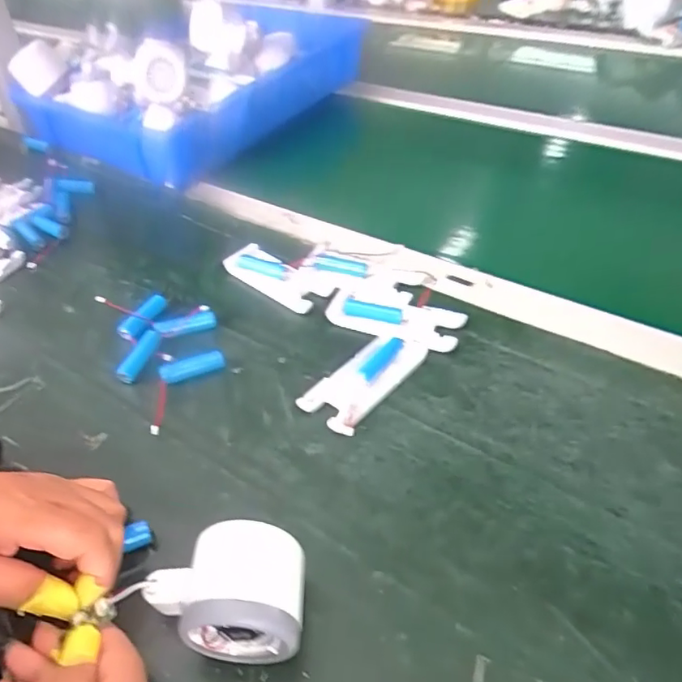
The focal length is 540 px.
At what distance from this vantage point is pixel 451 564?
31.3 cm

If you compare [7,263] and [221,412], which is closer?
[221,412]

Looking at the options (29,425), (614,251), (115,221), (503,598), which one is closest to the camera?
(503,598)

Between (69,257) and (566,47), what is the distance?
2.846ft

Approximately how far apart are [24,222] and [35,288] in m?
0.110

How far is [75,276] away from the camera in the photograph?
1.674 feet

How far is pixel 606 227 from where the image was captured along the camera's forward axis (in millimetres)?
819

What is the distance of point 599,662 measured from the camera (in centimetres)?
27.8

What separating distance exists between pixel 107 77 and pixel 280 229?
289 millimetres

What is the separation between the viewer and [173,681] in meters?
0.254

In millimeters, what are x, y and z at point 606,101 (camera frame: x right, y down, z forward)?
(425, -385, 977)

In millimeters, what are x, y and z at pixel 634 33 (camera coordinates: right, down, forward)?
(437, -461, 923)

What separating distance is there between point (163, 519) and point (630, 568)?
277 mm

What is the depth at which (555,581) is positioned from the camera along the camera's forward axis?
0.308 m

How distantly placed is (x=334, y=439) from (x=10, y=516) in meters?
0.207

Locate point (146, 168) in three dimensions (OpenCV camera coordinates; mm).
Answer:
(-227, -197, 616)

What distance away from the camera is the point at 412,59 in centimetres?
110.0

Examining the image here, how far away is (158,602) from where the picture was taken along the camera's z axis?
0.266 metres

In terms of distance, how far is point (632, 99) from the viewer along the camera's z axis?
3.152 ft

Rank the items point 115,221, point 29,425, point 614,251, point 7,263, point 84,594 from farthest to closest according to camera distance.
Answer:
point 614,251, point 115,221, point 7,263, point 29,425, point 84,594

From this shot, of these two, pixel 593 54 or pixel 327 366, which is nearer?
pixel 327 366

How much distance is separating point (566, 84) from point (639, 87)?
0.111m
